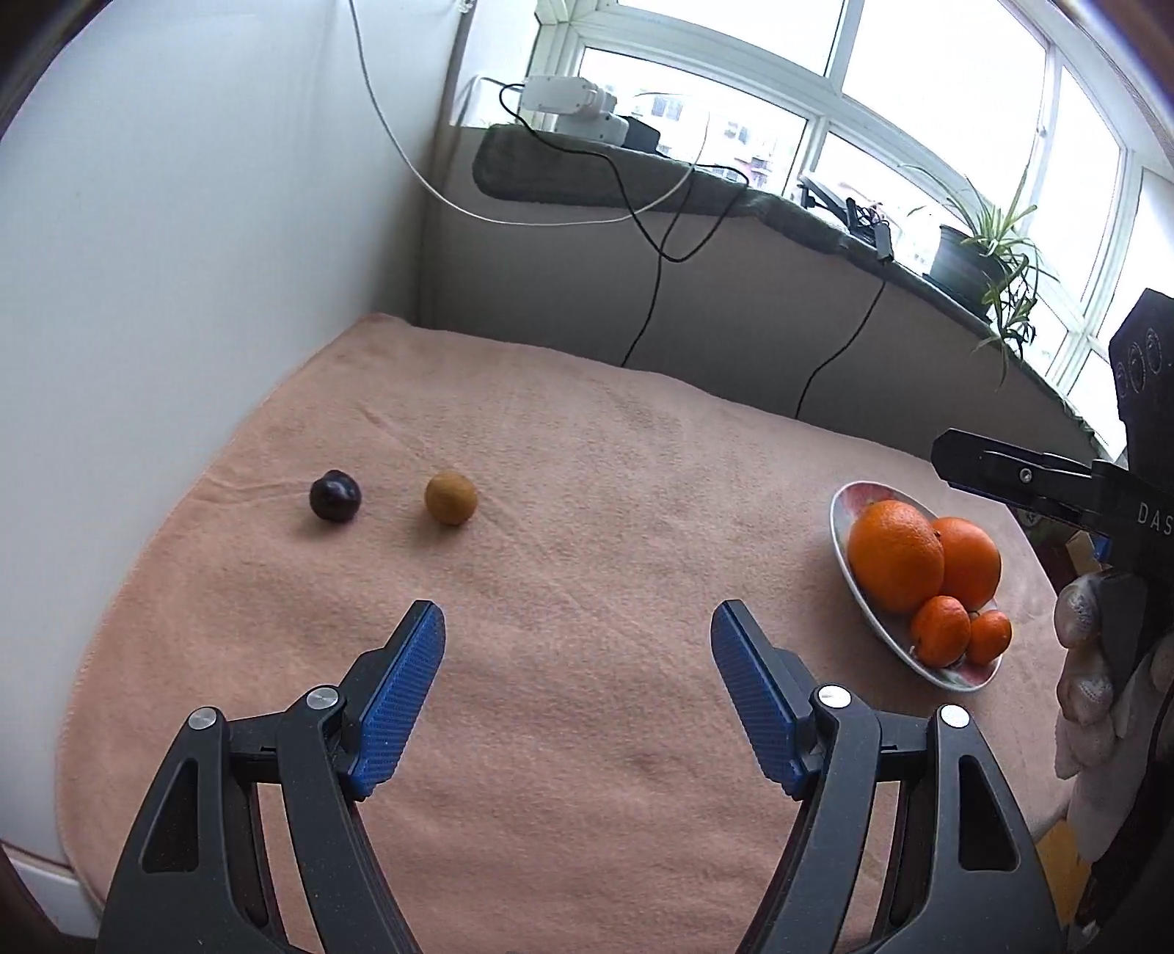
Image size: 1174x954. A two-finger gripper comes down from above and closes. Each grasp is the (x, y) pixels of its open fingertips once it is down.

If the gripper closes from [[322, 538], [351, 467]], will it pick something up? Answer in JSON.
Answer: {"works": true}

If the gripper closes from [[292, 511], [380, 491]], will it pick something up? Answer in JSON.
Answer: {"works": true}

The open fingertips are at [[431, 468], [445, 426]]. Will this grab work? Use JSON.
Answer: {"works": false, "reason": "misses"}

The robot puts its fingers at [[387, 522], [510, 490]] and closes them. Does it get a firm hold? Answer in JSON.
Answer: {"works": true}

